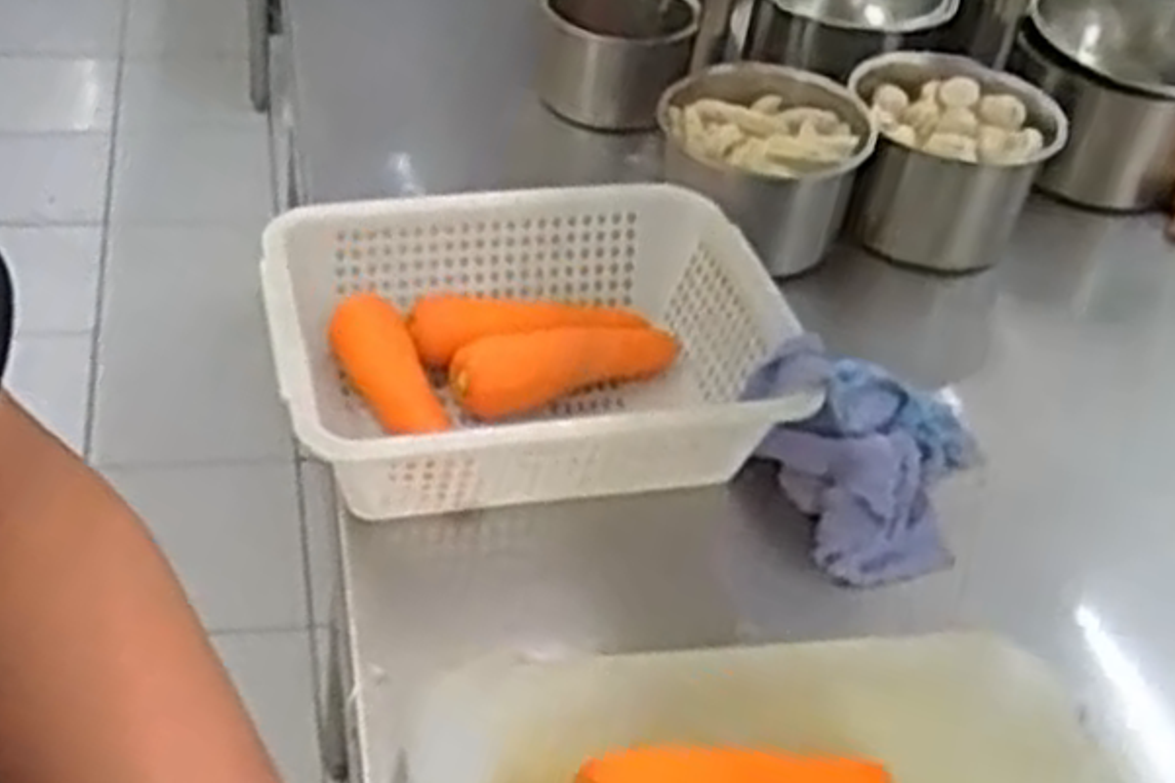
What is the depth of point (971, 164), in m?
1.035
